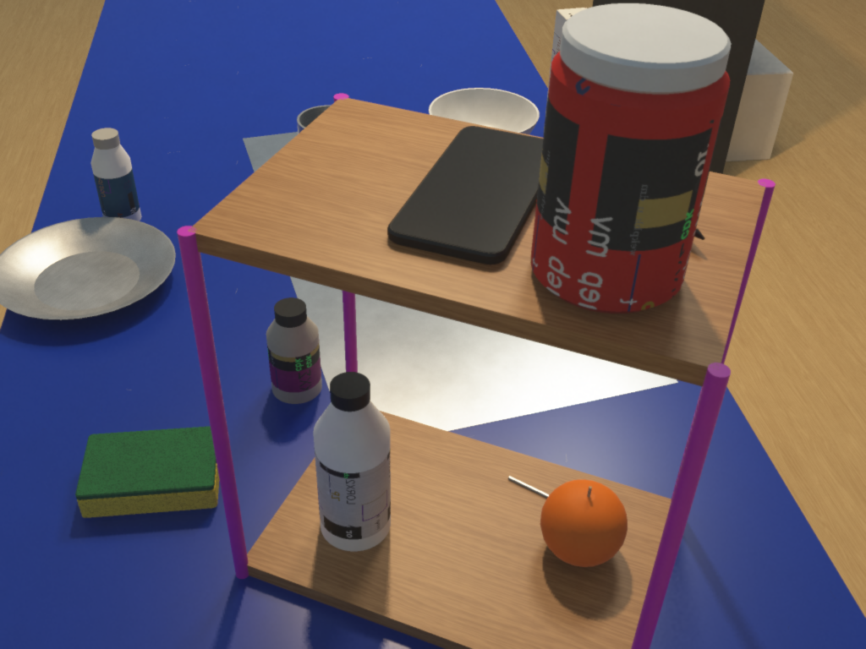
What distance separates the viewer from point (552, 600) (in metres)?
0.736

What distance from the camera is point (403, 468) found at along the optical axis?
2.761ft

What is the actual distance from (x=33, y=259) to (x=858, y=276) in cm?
214.9

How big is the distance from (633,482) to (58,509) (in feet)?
1.668

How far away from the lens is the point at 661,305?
51.4cm

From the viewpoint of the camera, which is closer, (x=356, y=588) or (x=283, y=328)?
(x=356, y=588)

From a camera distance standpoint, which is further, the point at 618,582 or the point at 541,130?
the point at 541,130

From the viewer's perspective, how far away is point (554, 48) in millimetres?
1298

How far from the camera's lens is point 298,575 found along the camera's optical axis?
748 millimetres

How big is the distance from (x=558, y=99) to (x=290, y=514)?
0.473m

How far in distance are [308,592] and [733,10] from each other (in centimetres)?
227.3

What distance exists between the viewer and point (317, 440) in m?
0.712

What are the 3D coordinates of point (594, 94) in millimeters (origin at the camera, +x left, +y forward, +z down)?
(-75, 434, -107)

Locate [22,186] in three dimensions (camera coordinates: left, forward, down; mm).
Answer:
(1215, 2779, -409)

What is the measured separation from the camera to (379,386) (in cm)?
94.6

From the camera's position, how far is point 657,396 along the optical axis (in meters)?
0.945

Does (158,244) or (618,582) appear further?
(158,244)
